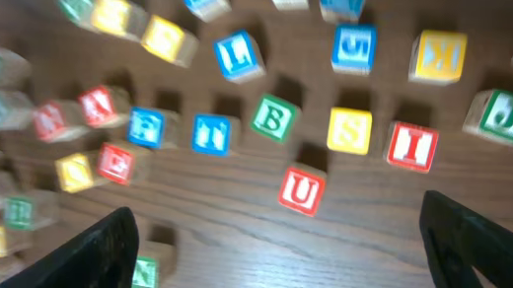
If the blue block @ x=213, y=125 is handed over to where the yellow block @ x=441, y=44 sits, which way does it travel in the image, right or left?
Right

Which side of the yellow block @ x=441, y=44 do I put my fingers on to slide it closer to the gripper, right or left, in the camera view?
Right

